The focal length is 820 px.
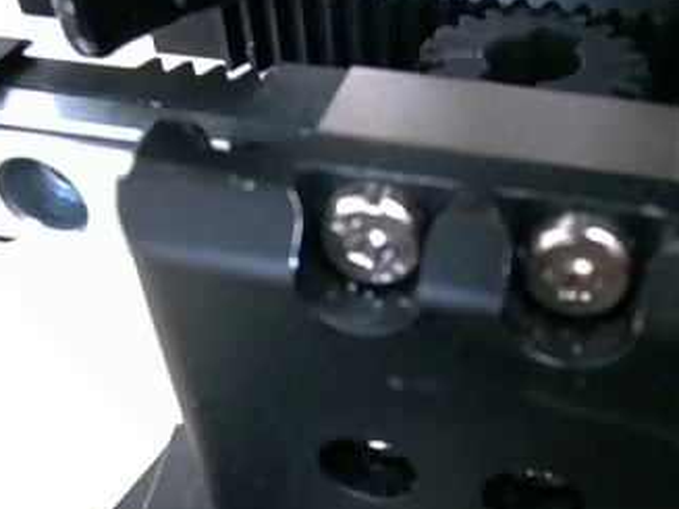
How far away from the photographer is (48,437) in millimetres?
112

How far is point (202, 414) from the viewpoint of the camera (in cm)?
5.2

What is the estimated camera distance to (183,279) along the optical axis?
4.7cm

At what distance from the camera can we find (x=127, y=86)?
58 millimetres

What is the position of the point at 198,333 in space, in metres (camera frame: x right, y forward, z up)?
(-0.008, 0.049, -0.005)

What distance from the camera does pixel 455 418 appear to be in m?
0.047

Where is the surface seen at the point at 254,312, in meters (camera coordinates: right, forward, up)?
(-0.005, 0.047, -0.003)

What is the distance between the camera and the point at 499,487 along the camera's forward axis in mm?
51

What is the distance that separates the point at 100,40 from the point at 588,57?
0.113ft

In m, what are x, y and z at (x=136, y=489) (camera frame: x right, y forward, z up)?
(-0.017, 0.070, -0.020)

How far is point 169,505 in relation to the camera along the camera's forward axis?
6.7 cm

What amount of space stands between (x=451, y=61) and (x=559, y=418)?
1.04 inches

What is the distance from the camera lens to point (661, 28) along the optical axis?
0.201ft

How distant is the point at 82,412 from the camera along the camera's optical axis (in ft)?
0.375

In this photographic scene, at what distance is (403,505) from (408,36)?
0.037 meters

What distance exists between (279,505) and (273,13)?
0.038 metres

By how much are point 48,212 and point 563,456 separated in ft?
0.129
